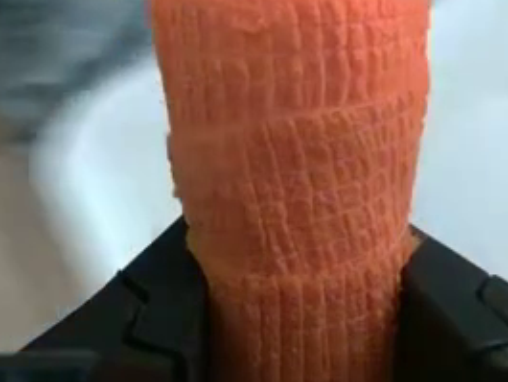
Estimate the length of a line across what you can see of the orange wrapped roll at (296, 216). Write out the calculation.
Actual size ~ 2.9 cm
Edges: (184, 216), (409, 216)
Size in pixels = 409 - 184 = 225 px
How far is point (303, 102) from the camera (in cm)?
7.2
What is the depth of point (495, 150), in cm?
41.5
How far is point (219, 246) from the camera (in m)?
0.076
